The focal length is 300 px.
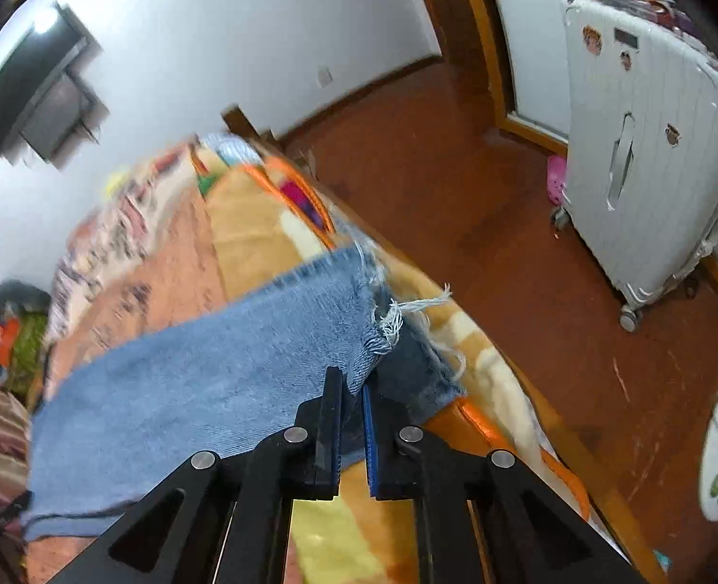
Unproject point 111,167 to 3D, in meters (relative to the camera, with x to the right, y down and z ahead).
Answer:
(-1.277, -0.674, 1.036)

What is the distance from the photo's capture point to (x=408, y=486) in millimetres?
63

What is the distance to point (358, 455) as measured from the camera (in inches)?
5.84

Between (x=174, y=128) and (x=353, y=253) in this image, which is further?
(x=174, y=128)

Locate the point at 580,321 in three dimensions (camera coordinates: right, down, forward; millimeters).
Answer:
(558, 67, 588)

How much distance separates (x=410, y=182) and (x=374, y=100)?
0.89 m

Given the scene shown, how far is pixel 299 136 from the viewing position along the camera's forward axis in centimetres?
154.2

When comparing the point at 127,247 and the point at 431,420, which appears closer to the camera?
the point at 431,420

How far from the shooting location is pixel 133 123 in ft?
3.20

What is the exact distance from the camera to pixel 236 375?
17.9cm

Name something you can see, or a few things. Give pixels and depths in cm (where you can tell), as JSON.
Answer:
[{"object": "white suitcase", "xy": [644, 155]}, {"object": "red-brown floor", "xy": [524, 226], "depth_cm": 76.9}, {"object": "jeans", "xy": [204, 372], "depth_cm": 18.4}]

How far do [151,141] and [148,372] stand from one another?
1538mm

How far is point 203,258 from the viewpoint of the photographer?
28.1 cm

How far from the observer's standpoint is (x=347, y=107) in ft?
5.12

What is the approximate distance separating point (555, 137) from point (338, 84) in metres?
1.29

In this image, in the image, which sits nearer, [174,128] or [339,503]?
[339,503]

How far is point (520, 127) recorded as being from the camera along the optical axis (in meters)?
0.86

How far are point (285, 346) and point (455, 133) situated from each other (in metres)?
1.24
